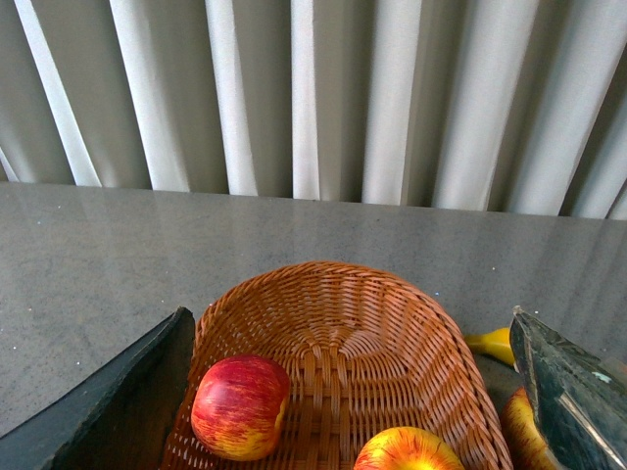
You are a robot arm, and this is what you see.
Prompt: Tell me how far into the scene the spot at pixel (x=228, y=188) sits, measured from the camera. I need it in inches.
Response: ~30.5 in

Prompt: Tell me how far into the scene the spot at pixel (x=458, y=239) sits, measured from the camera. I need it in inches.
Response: ~23.8 in

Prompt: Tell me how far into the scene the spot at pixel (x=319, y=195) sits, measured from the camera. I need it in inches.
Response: ~27.5 in

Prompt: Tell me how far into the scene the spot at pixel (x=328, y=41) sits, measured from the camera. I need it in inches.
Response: ~21.8 in

